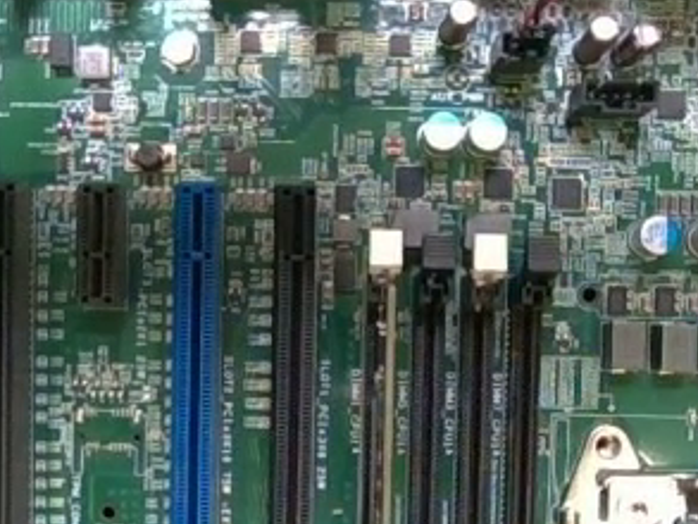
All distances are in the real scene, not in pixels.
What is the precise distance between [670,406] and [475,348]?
45 millimetres

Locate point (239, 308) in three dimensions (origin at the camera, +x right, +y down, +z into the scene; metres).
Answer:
(-0.024, 0.010, 0.203)

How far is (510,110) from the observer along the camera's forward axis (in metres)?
0.209

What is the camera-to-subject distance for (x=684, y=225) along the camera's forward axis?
8.16 inches

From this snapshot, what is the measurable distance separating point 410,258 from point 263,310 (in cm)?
3.4

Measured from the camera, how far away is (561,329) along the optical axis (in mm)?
205

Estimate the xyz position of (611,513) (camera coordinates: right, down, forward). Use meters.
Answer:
(0.056, 0.054, 0.198)

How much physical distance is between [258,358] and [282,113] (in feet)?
0.175

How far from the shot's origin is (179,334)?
0.635 ft

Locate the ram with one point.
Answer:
(377, 439)

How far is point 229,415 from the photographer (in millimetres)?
202

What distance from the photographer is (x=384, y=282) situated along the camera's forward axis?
18.9cm

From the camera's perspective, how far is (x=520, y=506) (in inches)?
7.85

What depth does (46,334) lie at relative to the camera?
0.201 meters

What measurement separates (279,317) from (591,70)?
8.6cm
